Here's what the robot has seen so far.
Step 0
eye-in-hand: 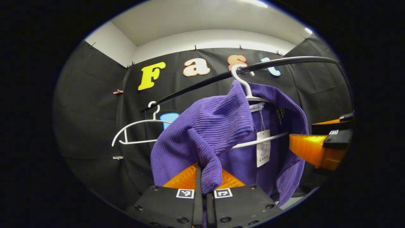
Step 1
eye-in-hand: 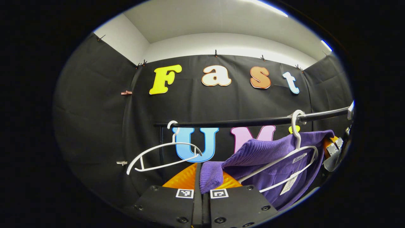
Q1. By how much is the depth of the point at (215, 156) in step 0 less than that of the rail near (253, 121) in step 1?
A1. 84mm

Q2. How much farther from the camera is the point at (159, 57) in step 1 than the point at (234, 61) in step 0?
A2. 123mm

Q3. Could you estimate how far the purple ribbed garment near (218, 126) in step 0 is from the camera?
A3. ~121mm

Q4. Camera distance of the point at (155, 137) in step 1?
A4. ~720mm

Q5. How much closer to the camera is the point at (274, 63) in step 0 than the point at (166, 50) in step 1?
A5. 855mm

